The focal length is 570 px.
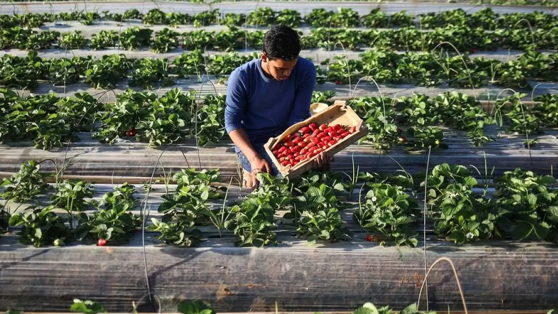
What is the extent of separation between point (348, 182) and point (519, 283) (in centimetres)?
140

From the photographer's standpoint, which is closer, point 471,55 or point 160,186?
point 160,186

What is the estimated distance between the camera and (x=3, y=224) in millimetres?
3283

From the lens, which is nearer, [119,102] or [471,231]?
[471,231]

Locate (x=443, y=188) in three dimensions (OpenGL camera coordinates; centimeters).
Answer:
(106, -20, -361)

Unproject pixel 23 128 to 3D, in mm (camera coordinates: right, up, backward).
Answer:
(-2113, 234, -4722)

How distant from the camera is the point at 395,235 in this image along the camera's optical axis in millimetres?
3149

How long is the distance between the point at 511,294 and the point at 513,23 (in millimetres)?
7232

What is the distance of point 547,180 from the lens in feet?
11.2

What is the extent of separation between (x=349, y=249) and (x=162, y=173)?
182 centimetres

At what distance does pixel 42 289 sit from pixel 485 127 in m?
3.84

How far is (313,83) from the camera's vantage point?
12.9 feet

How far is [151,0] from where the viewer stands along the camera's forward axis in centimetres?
1134

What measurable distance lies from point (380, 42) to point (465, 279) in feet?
17.7

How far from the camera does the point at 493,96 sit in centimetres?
563

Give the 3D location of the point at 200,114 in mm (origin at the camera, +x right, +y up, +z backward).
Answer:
(-670, 366, -4856)

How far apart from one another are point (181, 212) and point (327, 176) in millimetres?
965

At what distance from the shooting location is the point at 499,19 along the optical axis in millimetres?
9748

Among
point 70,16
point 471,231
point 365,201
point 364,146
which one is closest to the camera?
point 471,231

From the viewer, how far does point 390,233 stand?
3210mm

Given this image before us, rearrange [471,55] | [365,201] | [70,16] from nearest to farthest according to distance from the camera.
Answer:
[365,201], [471,55], [70,16]

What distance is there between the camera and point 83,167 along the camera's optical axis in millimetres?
4344

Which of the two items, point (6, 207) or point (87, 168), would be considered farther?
point (87, 168)
